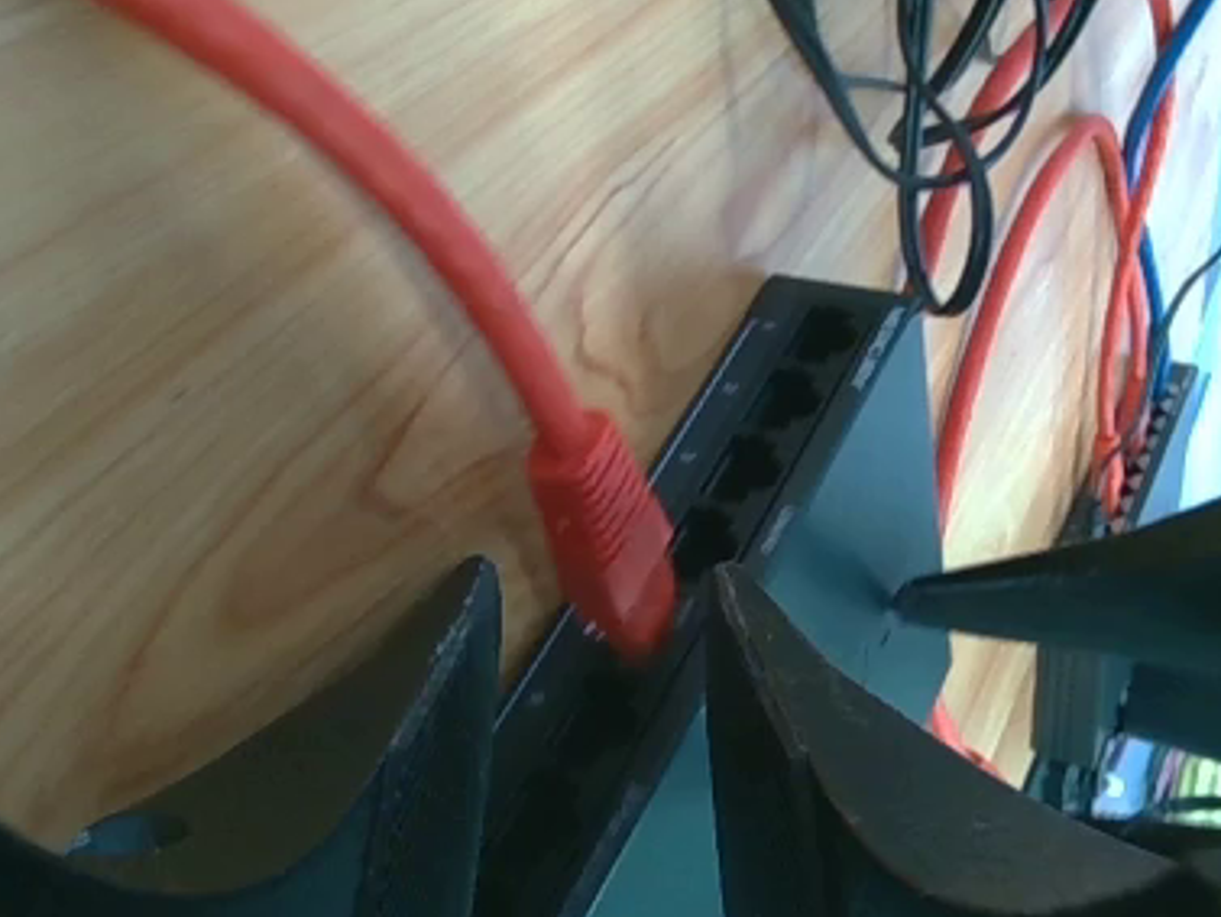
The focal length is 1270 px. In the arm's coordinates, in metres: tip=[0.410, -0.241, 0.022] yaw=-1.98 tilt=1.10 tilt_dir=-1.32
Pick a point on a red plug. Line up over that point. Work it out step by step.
Red plug: at (610, 529)
Where the gripper would land: (595, 591)
Error right in the picture ≈ 0.000 m
Error up in the picture ≈ 0.009 m
Picture right, in the arm's axes = (cos(yaw), sin(yaw)) = (cos(-1.98), sin(-1.98)) = (-0.398, -0.917)
Picture up, in the arm's axes = (-sin(yaw), cos(yaw)) = (0.917, -0.398)
Move = error right * picture right + error up * picture up = 0.000 * (-0.398, -0.917) + 0.009 * (0.917, -0.398) = (0.008, -0.004) m
Target = tip + move = (0.410, -0.241) + (0.008, -0.004) = (0.418, -0.245) m
Distance to move = sqrt(0.008^2 + (-0.004)^2) = 0.009 m
Lined up before the move (within 0.02 m)? 0.009 < 0.02, so yes
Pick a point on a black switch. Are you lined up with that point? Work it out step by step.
Black switch: at (778, 409)
Where the gripper would land: (595, 591)
Error right in the picture ≈ 0.054 m
Error up in the picture ≈ 0.008 m
Picture right, in the arm's axes = (cos(yaw), sin(yaw)) = (cos(-1.98), sin(-1.98)) = (-0.398, -0.917)
Picture up, in the arm's axes = (-sin(yaw), cos(yaw)) = (0.917, -0.398)
Move = error right * picture right + error up * picture up = 0.054 * (-0.398, -0.917) + 0.008 * (0.917, -0.398) = (-0.014, -0.053) m
Target = tip + move = (0.410, -0.241) + (-0.014, -0.053) = (0.396, -0.294) m
Distance to move = sqrt((-0.014)^2 + (-0.053)^2) = 0.055 m
Lined up (within 0.02 m)? 0.055 >= 0.02, so no
